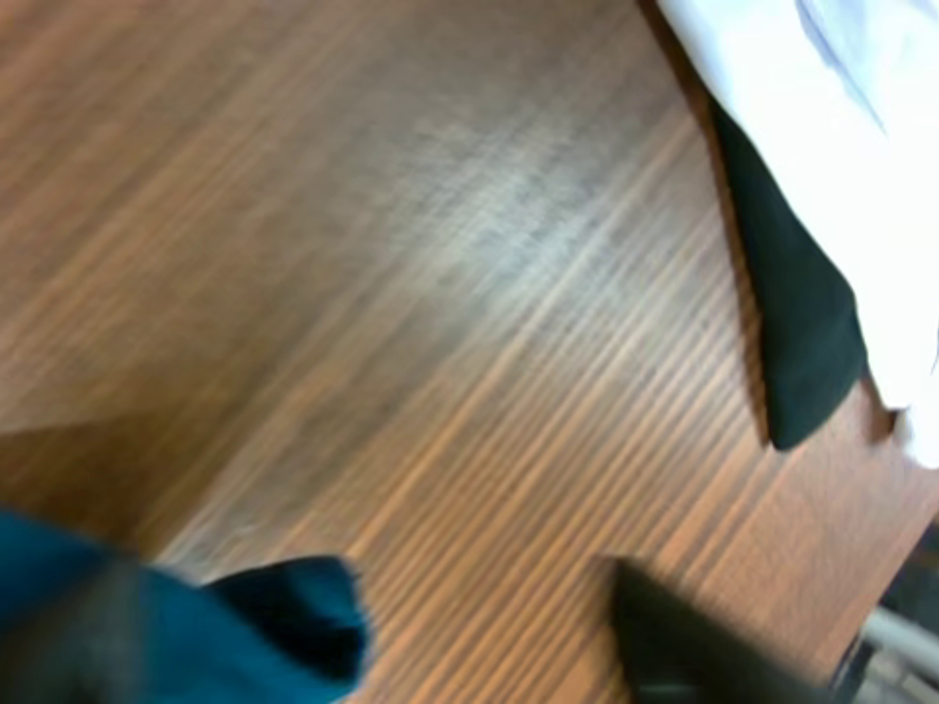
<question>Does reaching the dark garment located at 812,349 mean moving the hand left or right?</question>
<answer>Going by the photo, right.</answer>
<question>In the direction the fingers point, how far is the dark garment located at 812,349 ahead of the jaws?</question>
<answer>4.7 inches or so.</answer>
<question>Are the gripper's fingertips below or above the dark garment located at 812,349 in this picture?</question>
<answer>The gripper's fingertips appear below the dark garment located at 812,349 in the picture.</answer>
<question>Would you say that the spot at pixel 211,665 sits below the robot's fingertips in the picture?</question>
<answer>Yes.</answer>
